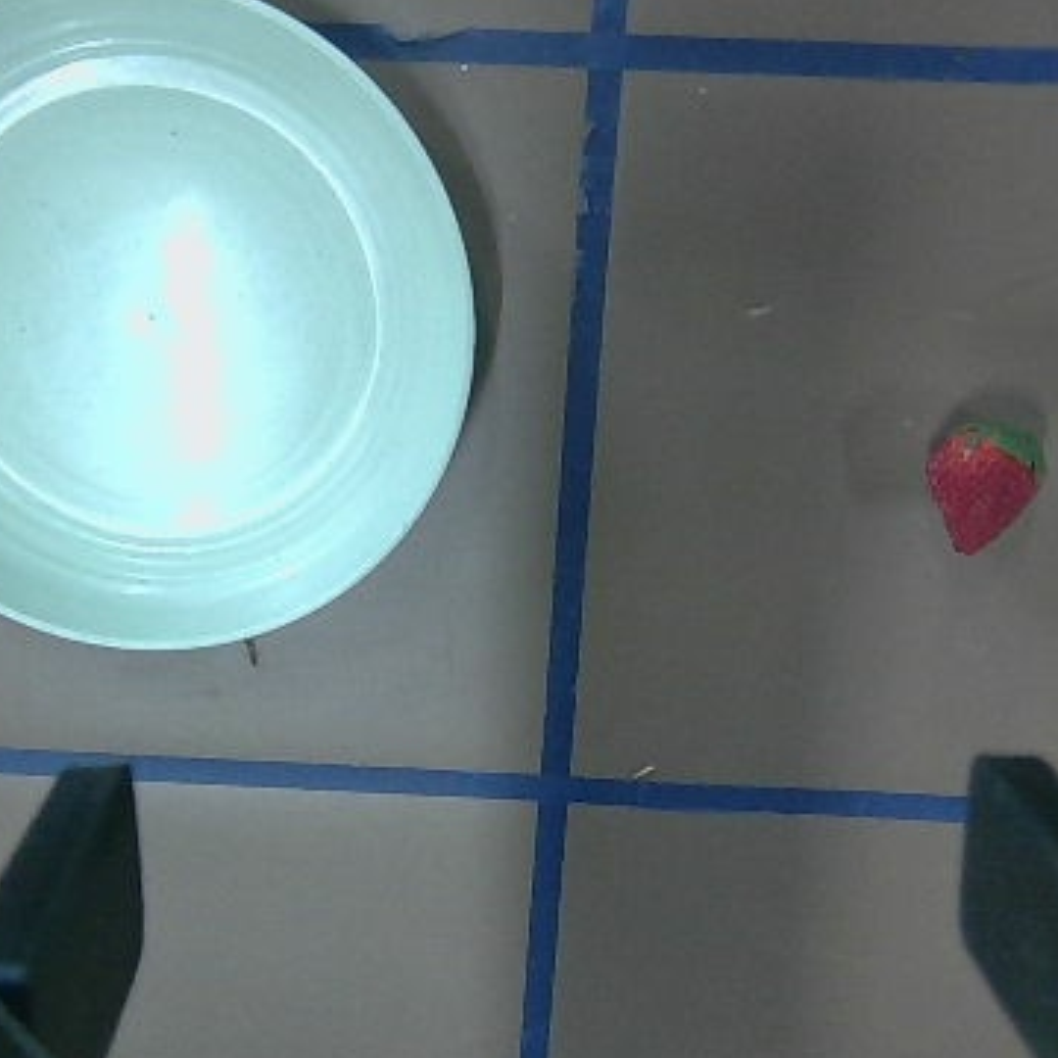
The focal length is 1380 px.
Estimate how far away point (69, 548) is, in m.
0.429
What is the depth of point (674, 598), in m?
0.440
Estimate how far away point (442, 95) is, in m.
0.399
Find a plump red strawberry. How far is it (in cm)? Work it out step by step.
Pixel: (985, 474)
Edge pixels: (944, 514), (1025, 433)
Apparent size = sqrt((1025 - 944)^2 + (514 - 433)^2) = 115 px
True size: about 3.5 cm
Distance from the camera = focal length * true size / apparent size = 1380 * 3.5 / 115 = 42.0 cm
